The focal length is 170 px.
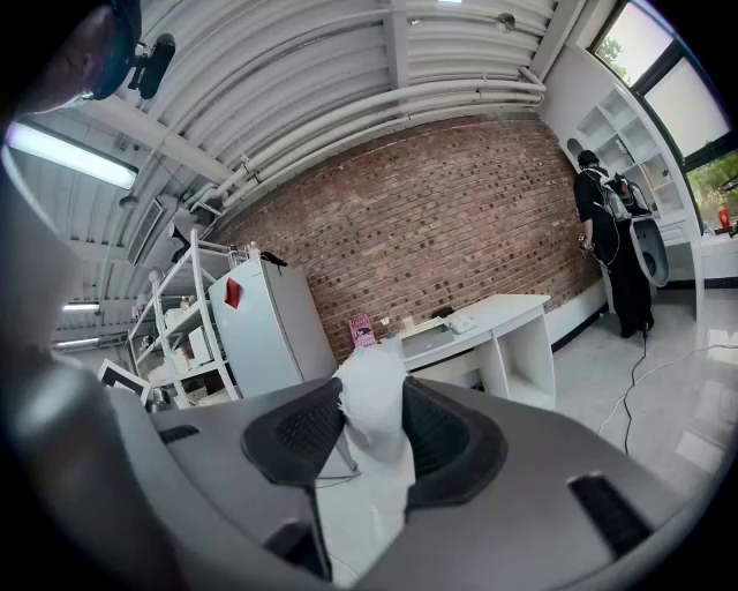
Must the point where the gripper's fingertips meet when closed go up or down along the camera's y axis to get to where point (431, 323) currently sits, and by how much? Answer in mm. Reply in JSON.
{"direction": "down", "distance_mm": 109}

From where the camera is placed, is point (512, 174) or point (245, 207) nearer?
point (512, 174)

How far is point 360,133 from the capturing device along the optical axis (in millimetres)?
1253

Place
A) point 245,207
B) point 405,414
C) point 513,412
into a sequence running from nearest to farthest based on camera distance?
point 513,412, point 405,414, point 245,207

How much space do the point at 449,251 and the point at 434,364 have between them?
885mm

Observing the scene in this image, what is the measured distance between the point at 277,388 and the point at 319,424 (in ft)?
3.492

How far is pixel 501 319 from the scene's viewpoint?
730 mm

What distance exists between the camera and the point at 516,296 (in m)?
0.942

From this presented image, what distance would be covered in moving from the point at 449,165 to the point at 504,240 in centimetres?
83.4

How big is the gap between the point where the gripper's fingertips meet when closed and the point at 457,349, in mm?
763

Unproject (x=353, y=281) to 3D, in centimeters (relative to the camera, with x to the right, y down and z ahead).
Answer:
(-15.6, -10.3, 142.3)

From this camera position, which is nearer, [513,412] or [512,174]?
[513,412]

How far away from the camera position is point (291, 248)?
1.516m

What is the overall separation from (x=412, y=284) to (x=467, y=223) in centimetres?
70.0

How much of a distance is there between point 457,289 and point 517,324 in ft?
2.077

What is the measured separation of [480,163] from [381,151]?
95.1cm

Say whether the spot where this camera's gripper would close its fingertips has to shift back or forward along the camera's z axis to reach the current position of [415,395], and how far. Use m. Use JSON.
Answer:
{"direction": "back", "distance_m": 0.017}

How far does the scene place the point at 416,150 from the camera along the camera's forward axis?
4.439 feet

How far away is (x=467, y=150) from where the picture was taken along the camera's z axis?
50.29 inches

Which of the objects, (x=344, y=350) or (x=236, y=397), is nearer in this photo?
(x=236, y=397)

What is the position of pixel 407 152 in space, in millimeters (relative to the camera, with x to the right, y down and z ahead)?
(331, -1324, 1366)

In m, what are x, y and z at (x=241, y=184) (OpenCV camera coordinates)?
(-1.274, -1.067, 1.297)

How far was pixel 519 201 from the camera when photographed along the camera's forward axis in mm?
1204

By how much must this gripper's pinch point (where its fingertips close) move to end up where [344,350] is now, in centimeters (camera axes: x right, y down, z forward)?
(-23.3, 42.8, 132.4)

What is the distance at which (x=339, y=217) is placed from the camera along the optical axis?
1.448 m

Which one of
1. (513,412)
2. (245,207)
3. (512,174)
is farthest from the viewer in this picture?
(245,207)

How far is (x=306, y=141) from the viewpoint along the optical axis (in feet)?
4.007
